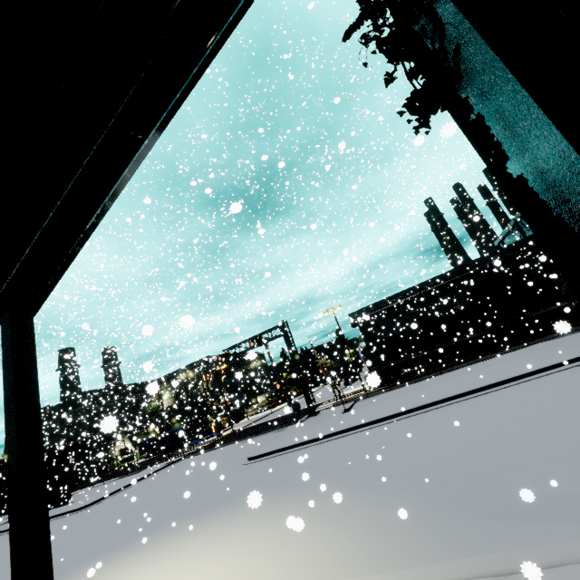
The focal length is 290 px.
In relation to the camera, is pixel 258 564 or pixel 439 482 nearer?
pixel 258 564

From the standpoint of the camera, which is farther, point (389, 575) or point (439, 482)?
point (439, 482)

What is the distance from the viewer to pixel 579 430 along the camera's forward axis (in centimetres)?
706

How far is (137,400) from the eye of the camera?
6250 centimetres

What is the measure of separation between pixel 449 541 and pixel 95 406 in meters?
65.9

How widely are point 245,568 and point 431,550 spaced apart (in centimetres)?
415

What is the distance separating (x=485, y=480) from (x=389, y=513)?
2245 mm

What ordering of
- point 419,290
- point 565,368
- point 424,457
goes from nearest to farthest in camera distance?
1. point 424,457
2. point 565,368
3. point 419,290

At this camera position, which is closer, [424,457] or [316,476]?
[424,457]

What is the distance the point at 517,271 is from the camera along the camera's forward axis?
34094 mm

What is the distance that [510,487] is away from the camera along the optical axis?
5.88 m

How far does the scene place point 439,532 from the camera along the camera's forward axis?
5.31 metres

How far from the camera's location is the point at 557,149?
156cm

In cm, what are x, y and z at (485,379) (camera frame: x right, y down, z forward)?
(1014, 464, 1506)

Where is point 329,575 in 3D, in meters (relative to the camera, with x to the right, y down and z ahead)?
(0.71, 5.17, 5.24)

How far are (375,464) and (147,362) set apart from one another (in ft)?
27.7

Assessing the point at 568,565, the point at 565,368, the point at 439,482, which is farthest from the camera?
the point at 565,368

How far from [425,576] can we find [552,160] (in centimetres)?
530

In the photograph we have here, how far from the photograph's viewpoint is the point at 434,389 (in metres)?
17.4

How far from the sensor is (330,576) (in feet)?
17.1

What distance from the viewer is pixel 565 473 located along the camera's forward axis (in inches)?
223

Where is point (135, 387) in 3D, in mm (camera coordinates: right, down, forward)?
(-33700, 21248, 63250)

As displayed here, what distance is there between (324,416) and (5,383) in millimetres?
22120
